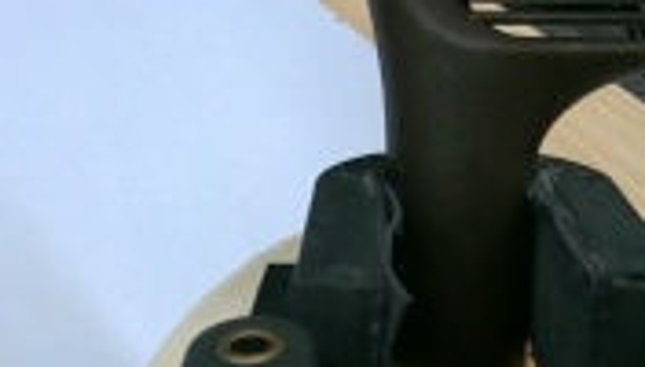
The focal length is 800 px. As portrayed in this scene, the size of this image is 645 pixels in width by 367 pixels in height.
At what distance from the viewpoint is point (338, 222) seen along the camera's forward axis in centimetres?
8.6

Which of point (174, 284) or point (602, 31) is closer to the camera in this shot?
point (602, 31)

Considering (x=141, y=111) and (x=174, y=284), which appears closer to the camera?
(x=174, y=284)

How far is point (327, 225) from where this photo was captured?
85 mm

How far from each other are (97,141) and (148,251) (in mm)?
55

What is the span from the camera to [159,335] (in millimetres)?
228

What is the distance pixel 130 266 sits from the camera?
0.24 meters

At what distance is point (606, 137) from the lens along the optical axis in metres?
0.32

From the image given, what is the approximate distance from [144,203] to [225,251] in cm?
3.4

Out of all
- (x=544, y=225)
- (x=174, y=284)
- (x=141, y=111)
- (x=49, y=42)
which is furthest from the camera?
(x=49, y=42)

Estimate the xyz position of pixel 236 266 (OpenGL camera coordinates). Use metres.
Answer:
(-0.026, -0.025, -0.247)

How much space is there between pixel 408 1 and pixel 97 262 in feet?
0.59

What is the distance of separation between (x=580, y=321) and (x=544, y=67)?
0.03 m

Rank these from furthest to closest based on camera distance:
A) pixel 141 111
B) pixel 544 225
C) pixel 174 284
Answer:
pixel 141 111, pixel 174 284, pixel 544 225

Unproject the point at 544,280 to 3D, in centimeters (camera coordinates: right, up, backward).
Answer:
(2.5, -1.1, -8.9)

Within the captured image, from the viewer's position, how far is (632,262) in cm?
7.4

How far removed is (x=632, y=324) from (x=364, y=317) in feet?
0.08

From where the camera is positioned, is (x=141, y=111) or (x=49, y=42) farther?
(x=49, y=42)

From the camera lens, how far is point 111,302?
0.24 metres

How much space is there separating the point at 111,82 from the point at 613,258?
261 mm

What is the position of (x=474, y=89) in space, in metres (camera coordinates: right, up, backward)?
(0.017, 0.010, -0.088)

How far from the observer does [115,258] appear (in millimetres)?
247

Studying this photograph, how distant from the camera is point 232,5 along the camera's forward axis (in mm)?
350
